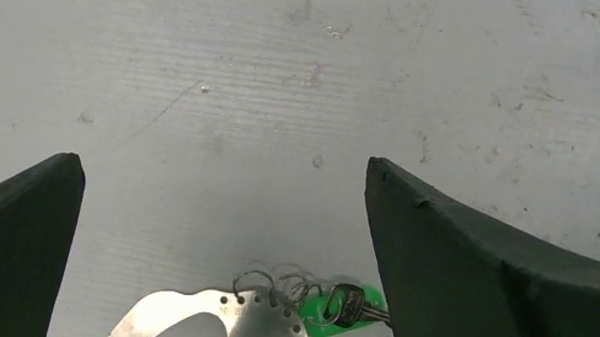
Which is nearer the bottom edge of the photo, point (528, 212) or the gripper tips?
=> point (528, 212)
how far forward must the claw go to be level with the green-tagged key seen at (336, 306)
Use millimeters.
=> ~20 mm
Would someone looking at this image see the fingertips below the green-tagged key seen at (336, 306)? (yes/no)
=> no
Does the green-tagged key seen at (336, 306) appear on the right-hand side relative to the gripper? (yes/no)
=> yes
